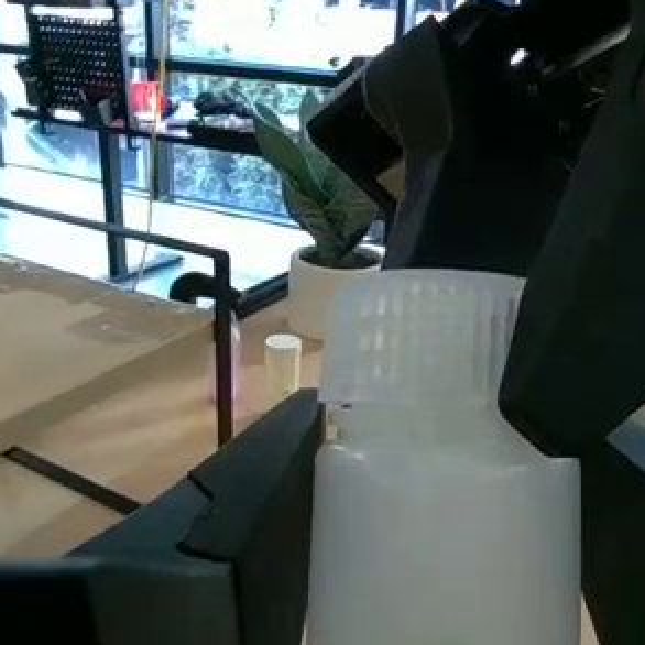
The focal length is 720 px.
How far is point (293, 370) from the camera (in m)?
0.538
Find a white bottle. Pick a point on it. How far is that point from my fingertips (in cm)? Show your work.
Where the fingertips would meet: pixel (442, 435), depth ≈ 11.0 cm
White bottle: pixel (441, 489), depth ≈ 8.1 cm
Forward = object depth − fingertip depth = 8.1 − 11.0 = -2.9 cm
Right of the fingertips ≈ -0.3 cm
Down from the fingertips ≈ 0.1 cm
Straight-line distance = √(forward² + right² + down²) = √((-2.9)² + (-0.3)² + 0.1²) = 2.9 cm
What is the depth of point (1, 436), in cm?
25.3
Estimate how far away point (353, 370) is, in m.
0.092
